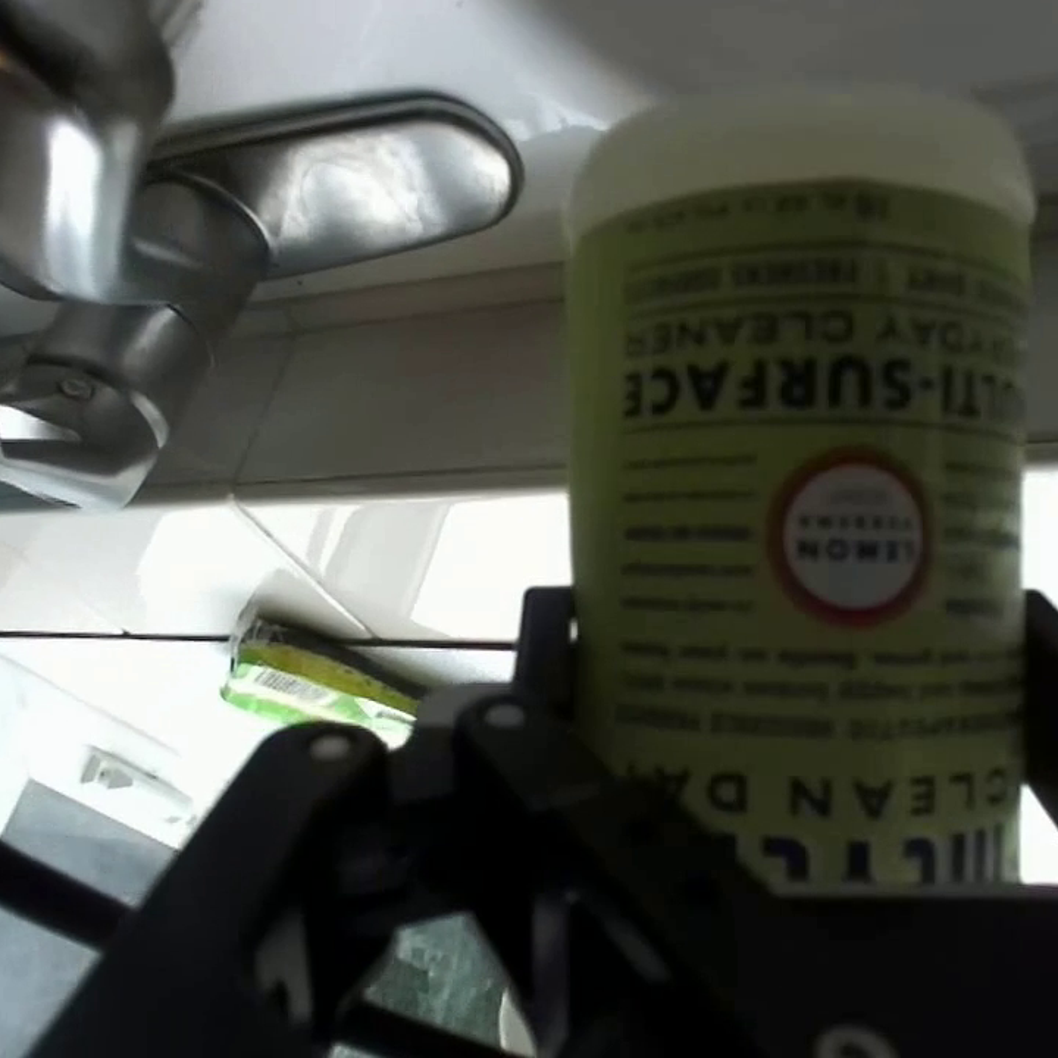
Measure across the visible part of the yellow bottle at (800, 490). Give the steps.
Actual span ≈ 5.9 cm
Edges: (569, 490), (1020, 490)
Span in pixels = 1020 − 569 = 451 px
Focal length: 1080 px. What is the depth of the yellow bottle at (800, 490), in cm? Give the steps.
Distance = focal length × actual span ÷ span in pixels = 1080 × 5.9 ÷ 451 = 14.1 cm
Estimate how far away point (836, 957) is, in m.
0.077
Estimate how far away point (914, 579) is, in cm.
13.0
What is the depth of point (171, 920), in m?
0.090
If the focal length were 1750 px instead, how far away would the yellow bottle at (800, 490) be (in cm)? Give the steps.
Distance = focal length × actual span ÷ span in pixels = 1750 × 5.9 ÷ 451 = 22.9 cm
